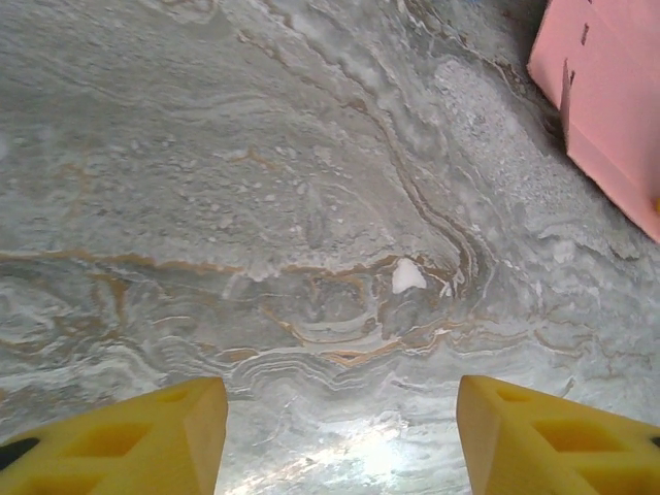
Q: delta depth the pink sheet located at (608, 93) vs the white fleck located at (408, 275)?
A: 9.7 cm.
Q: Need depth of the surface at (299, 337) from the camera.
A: 18.3 cm.
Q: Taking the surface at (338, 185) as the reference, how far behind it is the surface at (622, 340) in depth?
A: 10.2 cm.
